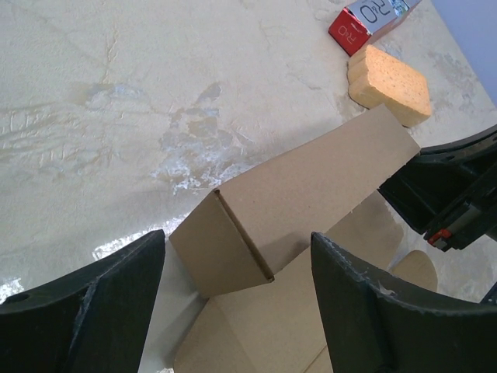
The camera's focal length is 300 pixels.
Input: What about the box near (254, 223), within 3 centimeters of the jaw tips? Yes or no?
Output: Yes
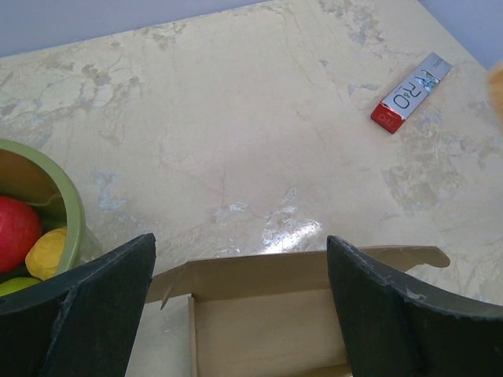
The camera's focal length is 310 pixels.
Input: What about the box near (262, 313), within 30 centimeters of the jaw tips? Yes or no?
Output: Yes
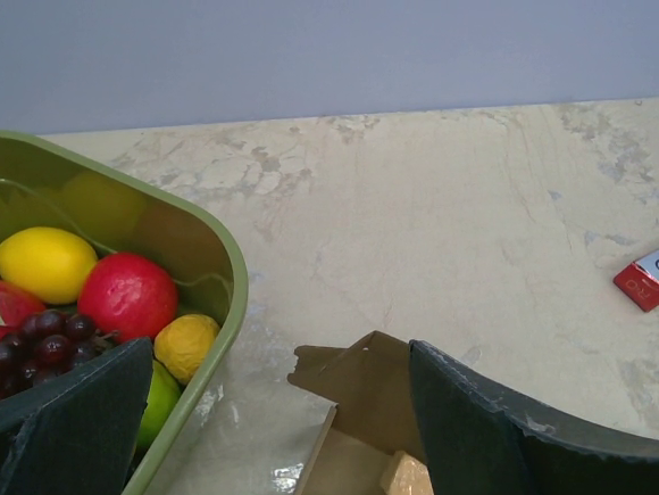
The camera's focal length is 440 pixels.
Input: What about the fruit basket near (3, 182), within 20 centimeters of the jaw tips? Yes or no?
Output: No
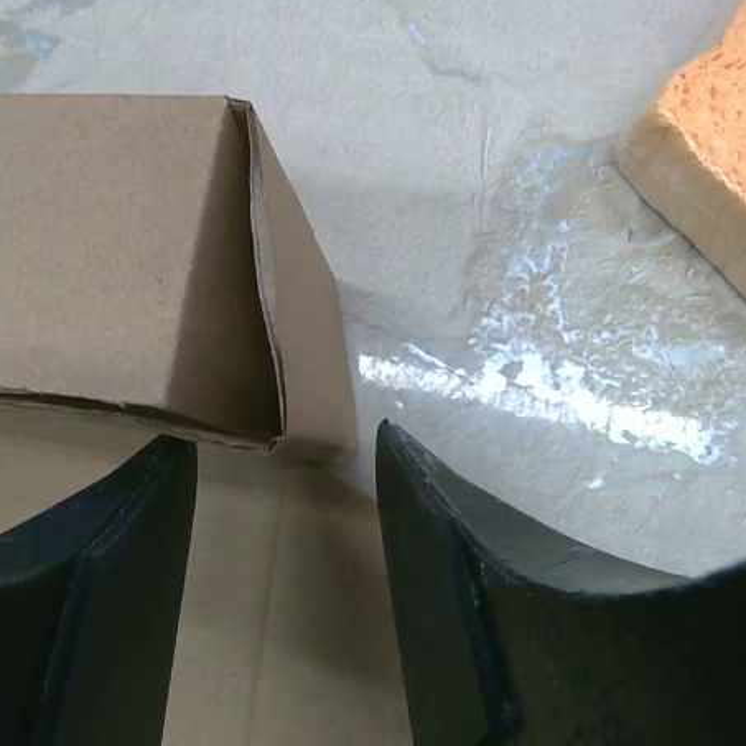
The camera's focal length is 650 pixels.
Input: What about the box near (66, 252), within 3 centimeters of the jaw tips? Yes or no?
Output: No
